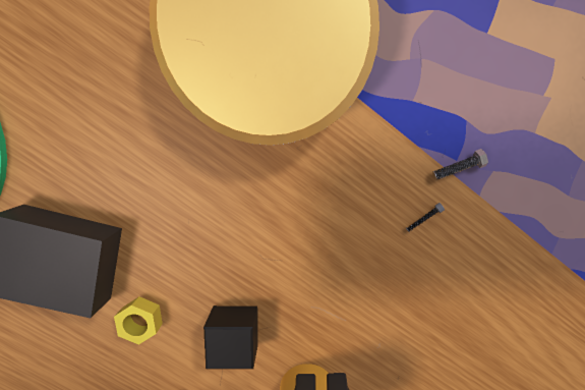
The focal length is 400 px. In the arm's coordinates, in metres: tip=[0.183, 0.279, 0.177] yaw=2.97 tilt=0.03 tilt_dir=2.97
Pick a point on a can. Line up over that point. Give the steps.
Can: at (265, 51)
Spot straight below the gripper: (314, 282)
Gap right in the image ~ -0.016 m
Gap up in the image ~ 0.108 m
Image right, in the arm's axes = (cos(yaw), sin(yaw)) = (cos(2.97), sin(2.97)) = (-0.985, 0.171)
Image up, in the arm's axes = (-sin(yaw), cos(yaw)) = (-0.171, -0.985)
Move = gap right * image right + gap up * image up = -0.016 * (-0.985, 0.171) + 0.108 * (-0.171, -0.985) = (-0.003, -0.109) m
New position = tip + move = (0.183, 0.279) + (-0.003, -0.109) = (0.180, 0.170) m
Distance to move = sqrt((-0.003)**2 + (-0.109)**2) = 0.109 m
Already lined up (within 0.02 m)? 0.109 >= 0.02, so no
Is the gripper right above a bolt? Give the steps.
Bolt: at (426, 216)
Spot straight below the gripper: (314, 282)
Gap right in the image ~ 0.057 m
Gap up in the image ~ 0.035 m
Image right, in the arm's axes = (cos(yaw), sin(yaw)) = (cos(2.97), sin(2.97)) = (-0.985, 0.171)
Image up, in the arm's axes = (-sin(yaw), cos(yaw)) = (-0.171, -0.985)
Move = gap right * image right + gap up * image up = 0.057 * (-0.985, 0.171) + 0.035 * (-0.171, -0.985) = (-0.062, -0.025) m
New position = tip + move = (0.183, 0.279) + (-0.062, -0.025) = (0.121, 0.254) m
Distance to move = sqrt((-0.062)**2 + (-0.025)**2) = 0.067 m
Lined up (within 0.02 m)? 0.067 >= 0.02, so no
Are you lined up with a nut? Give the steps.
Nut: at (135, 329)
Spot straight below the gripper: (314, 282)
Gap right in the image ~ -0.094 m
Gap up in the image ~ -0.020 m
Image right, in the arm's axes = (cos(yaw), sin(yaw)) = (cos(2.97), sin(2.97)) = (-0.985, 0.171)
Image up, in the arm's axes = (-sin(yaw), cos(yaw)) = (-0.171, -0.985)
Move = gap right * image right + gap up * image up = -0.094 * (-0.985, 0.171) + (-0.020) * (-0.171, -0.985) = (0.096, 0.004) m
New position = tip + move = (0.183, 0.279) + (0.096, 0.004) = (0.279, 0.283) m
Distance to move = sqrt(0.096**2 + 0.004**2) = 0.096 m
Lined up (within 0.02 m)? 0.096 >= 0.02, so no
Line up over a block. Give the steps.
Block: at (231, 337)
Spot straight below the gripper: (314, 282)
Gap right in the image ~ -0.041 m
Gap up in the image ~ -0.016 m
Image right, in the arm's axes = (cos(yaw), sin(yaw)) = (cos(2.97), sin(2.97)) = (-0.985, 0.171)
Image up, in the arm's axes = (-sin(yaw), cos(yaw)) = (-0.171, -0.985)
Move = gap right * image right + gap up * image up = -0.041 * (-0.985, 0.171) + (-0.016) * (-0.171, -0.985) = (0.043, 0.009) m
New position = tip + move = (0.183, 0.279) + (0.043, 0.009) = (0.226, 0.288) m
Distance to move = sqrt(0.043**2 + 0.009**2) = 0.044 m
Already lined up (within 0.02 m)? 0.044 >= 0.02, so no
